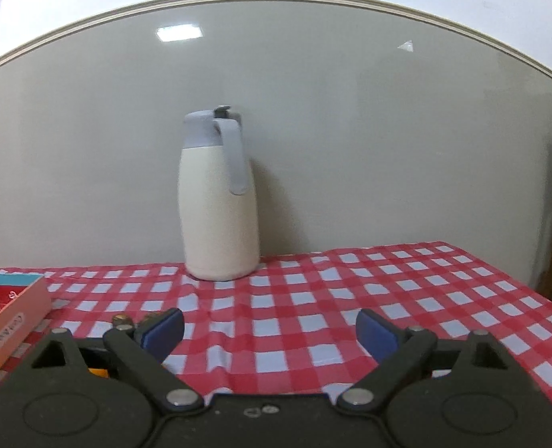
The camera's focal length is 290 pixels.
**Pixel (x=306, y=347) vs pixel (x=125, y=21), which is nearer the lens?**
In the depth comparison of pixel (x=306, y=347) and pixel (x=125, y=21), the closer one is pixel (x=306, y=347).

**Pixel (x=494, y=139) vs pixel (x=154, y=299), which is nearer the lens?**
In the depth comparison of pixel (x=494, y=139) and pixel (x=154, y=299), the closer one is pixel (x=154, y=299).

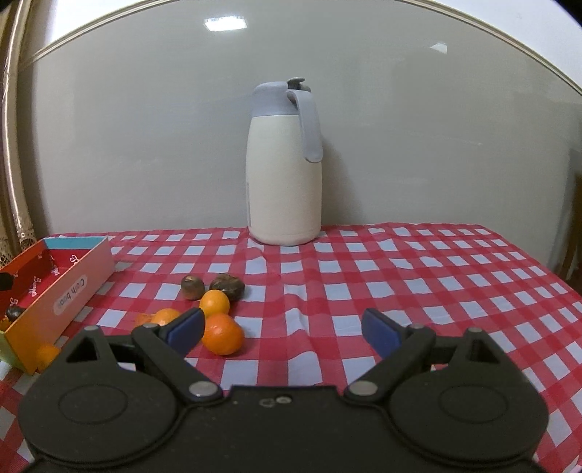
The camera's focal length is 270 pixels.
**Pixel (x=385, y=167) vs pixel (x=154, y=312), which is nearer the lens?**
In the depth comparison of pixel (x=385, y=167) and pixel (x=154, y=312), the closer one is pixel (x=154, y=312).

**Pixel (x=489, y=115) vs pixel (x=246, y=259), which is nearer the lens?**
In the depth comparison of pixel (x=489, y=115) and pixel (x=246, y=259), the closer one is pixel (x=246, y=259).

